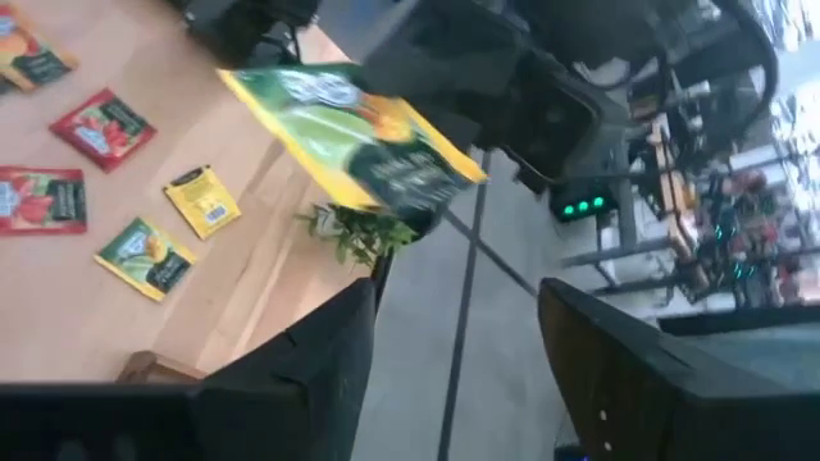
Input: Is the yellow sachet at (x=197, y=192)'s width under 4.9 cm? Yes or no?
Output: no
Input: Find the depth of the yellow sachet at (x=197, y=192). (Unit: centimetres)
Output: approx. 50.4 cm
